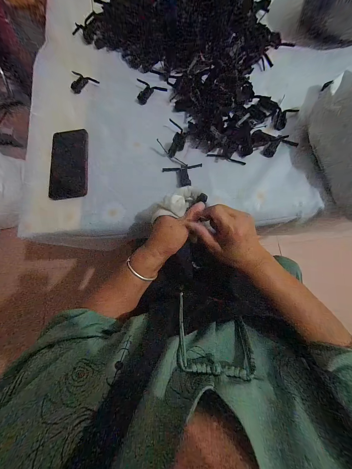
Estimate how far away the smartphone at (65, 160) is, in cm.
38.2
